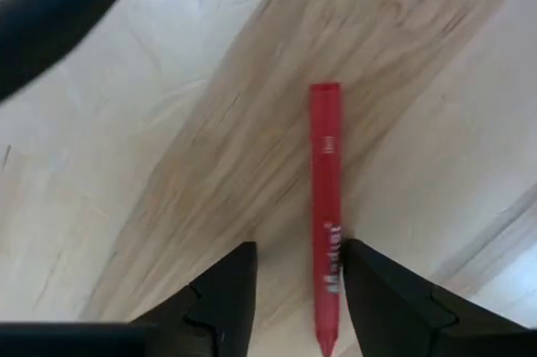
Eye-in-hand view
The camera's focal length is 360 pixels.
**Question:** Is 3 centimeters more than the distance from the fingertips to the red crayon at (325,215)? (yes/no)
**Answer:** yes

